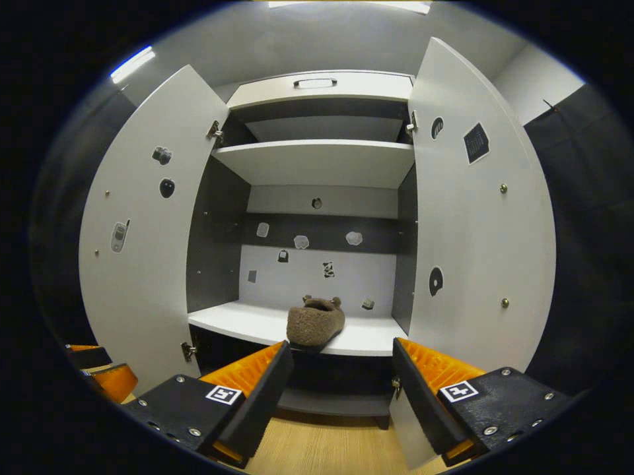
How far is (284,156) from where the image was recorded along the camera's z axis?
0.468 metres

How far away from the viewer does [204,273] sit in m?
0.486

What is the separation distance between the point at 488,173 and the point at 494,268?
0.094 m

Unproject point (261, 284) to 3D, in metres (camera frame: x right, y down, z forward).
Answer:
(-0.184, 0.173, 0.660)

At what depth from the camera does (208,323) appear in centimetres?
38.8

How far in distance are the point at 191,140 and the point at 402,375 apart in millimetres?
526

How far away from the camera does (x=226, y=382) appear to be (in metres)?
0.081

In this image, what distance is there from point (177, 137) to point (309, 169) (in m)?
0.349

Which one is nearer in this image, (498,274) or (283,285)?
(498,274)

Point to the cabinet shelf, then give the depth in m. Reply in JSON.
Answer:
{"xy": [233, 319], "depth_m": 0.450}

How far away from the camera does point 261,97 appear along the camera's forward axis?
425 mm

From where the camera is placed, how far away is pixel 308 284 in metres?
0.641

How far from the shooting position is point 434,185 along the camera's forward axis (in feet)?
0.864

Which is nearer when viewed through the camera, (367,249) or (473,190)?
(473,190)

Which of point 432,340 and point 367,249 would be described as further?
point 367,249

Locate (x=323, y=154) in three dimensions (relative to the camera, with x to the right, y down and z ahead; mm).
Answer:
(10, -214, 445)

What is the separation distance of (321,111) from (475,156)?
0.451 metres

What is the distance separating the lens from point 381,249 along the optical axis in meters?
0.619
